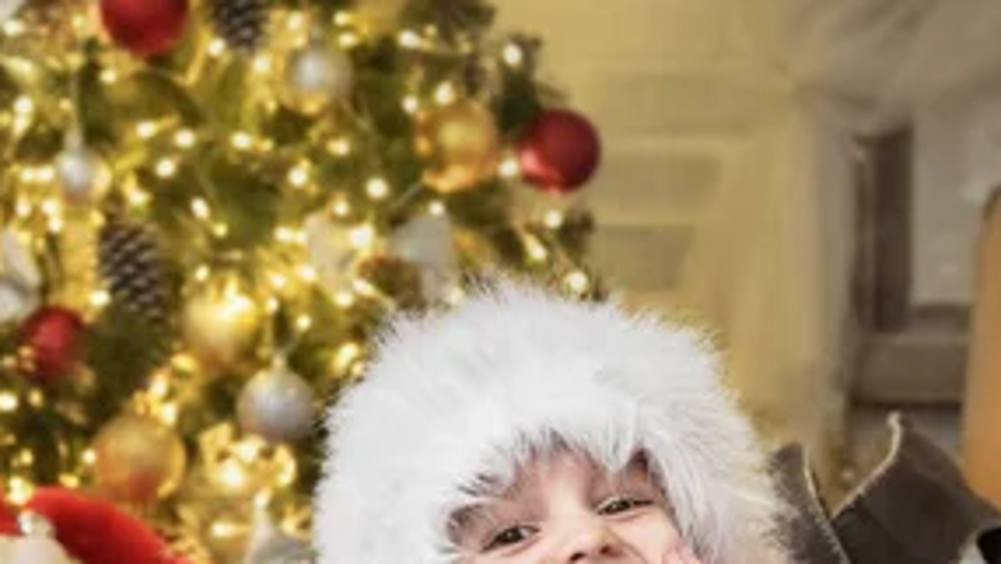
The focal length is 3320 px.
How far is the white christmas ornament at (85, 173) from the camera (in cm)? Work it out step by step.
Edge pixels: (58, 153), (103, 195)
Real size ≈ 7.1 cm
Apparent size = √((103 - 58)² + (195 - 153)²) = 62 px
Depth = focal length · real size / apparent size = 3320 · 7.1 / 62 = 380.2 cm
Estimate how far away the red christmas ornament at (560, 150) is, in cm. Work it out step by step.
Edge pixels: (560, 106), (561, 194)
Real size ≈ 10.9 cm
Apparent size = √((561 - 560)² + (194 - 106)²) = 88 px
Depth = focal length · real size / apparent size = 3320 · 10.9 / 88 = 411.2 cm
